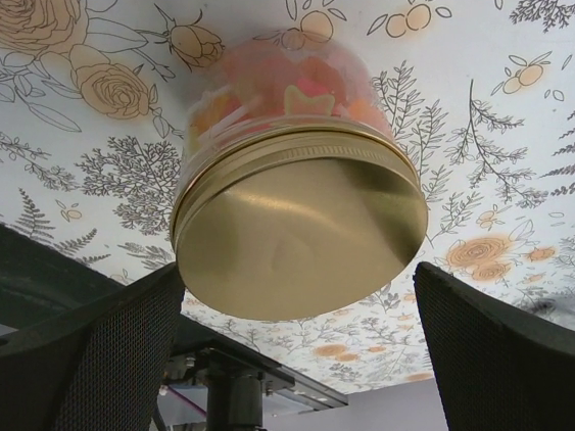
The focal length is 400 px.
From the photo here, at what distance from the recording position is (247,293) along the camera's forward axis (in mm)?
133

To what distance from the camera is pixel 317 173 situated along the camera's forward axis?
103 mm

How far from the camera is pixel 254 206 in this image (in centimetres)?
10.7

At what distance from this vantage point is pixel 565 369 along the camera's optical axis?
0.061m

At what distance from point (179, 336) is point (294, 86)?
31.5 centimetres

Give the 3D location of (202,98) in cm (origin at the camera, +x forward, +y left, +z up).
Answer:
(14.5, 3.0, 4.2)

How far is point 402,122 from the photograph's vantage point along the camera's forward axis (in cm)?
18.1

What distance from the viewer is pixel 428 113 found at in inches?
7.00

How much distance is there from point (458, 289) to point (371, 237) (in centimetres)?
2.9

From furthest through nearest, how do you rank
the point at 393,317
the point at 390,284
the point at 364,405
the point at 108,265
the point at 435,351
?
the point at 364,405 → the point at 393,317 → the point at 390,284 → the point at 108,265 → the point at 435,351

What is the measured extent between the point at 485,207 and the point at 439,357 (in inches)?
5.95

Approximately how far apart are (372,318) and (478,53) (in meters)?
0.271

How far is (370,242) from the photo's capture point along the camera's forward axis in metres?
0.126

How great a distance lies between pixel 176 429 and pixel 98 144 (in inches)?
26.08

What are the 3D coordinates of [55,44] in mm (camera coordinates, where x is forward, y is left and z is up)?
(142, 81, 60)

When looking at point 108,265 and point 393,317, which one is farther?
point 393,317

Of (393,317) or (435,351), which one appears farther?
(393,317)

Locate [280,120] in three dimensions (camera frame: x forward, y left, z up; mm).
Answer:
(109, 2, 26)

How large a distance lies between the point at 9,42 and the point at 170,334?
11.4cm

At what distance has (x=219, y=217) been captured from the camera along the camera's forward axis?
0.353ft

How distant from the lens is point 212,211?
0.347ft

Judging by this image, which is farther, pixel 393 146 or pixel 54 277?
pixel 54 277

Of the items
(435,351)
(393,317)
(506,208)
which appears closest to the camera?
(435,351)
